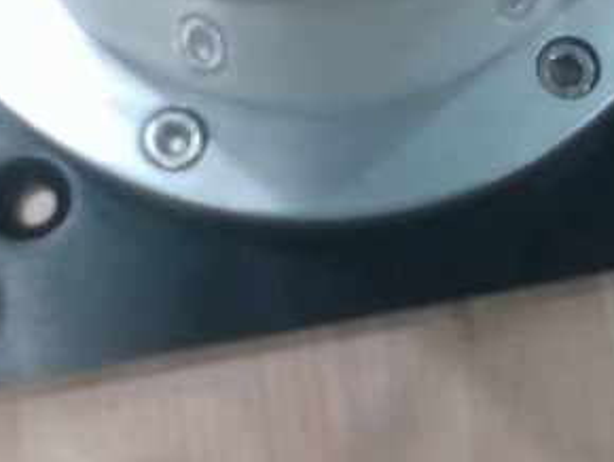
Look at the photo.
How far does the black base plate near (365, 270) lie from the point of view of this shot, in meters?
0.166
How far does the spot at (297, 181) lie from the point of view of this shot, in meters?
0.167
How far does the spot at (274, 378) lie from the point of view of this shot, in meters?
0.186
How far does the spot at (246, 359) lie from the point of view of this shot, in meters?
0.187
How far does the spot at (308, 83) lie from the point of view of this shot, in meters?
0.128
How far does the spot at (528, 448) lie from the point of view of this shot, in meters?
0.183
